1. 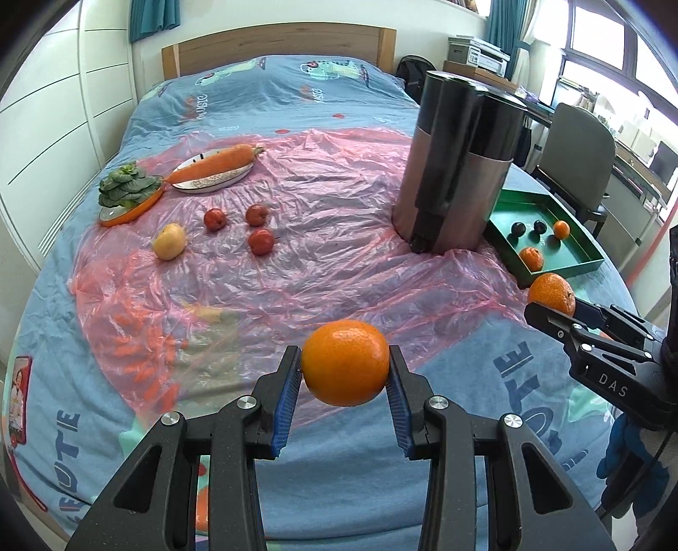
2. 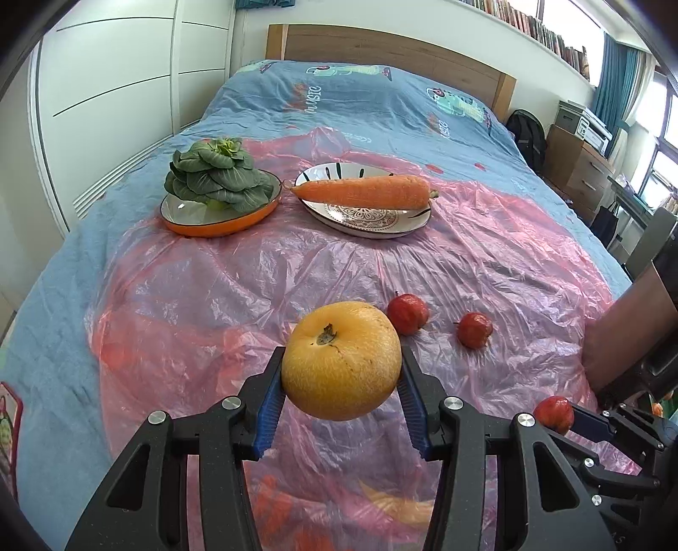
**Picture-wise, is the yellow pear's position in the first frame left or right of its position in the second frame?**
left

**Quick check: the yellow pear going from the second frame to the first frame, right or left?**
left

